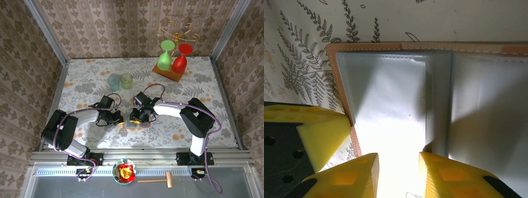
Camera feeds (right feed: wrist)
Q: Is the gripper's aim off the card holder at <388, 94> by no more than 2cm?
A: No.
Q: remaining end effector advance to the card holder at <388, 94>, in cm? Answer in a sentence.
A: In the pointing direction, the distance still to close between the jaws and the card holder at <388, 94> is 1.0cm.
